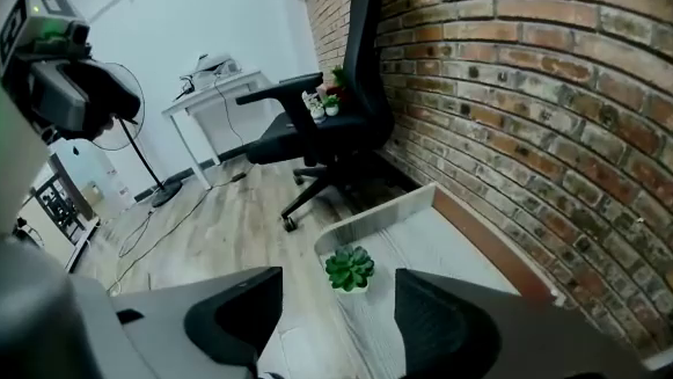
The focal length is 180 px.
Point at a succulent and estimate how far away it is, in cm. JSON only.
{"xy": [350, 268], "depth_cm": 23.9}
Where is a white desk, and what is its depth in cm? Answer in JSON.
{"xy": [220, 92], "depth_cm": 103.0}
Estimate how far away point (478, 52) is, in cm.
33.2
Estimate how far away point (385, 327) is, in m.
0.22
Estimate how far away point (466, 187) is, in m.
0.56
